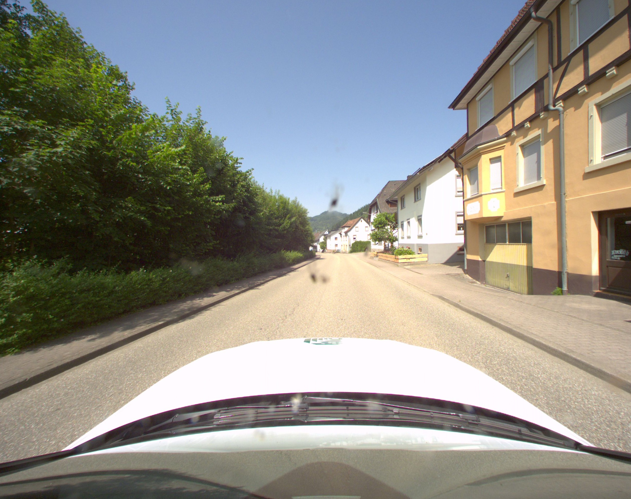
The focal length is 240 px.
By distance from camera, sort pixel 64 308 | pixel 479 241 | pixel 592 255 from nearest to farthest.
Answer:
pixel 64 308
pixel 592 255
pixel 479 241

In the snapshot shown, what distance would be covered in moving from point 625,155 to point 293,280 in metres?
12.1

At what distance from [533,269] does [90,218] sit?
1437cm

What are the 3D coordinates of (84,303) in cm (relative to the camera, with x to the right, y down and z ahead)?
(-503, 116, 504)

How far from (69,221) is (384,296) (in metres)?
8.88

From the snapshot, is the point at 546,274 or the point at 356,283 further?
the point at 356,283

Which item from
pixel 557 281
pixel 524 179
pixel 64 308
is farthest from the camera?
pixel 524 179

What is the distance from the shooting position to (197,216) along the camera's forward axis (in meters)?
10.5

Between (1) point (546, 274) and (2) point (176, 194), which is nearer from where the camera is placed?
(1) point (546, 274)

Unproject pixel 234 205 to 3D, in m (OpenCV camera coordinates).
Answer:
(-4.38, -2.17, 12.05)

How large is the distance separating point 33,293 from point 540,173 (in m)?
13.5

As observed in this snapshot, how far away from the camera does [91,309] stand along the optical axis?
5.19m

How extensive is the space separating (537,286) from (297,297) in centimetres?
830

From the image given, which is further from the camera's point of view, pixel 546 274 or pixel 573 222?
pixel 546 274

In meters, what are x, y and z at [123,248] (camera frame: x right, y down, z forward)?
(-7.75, 0.00, 9.31)

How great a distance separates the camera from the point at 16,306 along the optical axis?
4.07m

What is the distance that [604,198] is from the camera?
6.01 meters

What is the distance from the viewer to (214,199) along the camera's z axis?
36.5 feet

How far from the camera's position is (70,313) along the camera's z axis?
4851 mm

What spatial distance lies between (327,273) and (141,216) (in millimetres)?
10517

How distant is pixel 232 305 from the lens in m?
7.65

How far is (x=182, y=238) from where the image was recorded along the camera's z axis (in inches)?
423

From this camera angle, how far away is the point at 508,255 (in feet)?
32.6
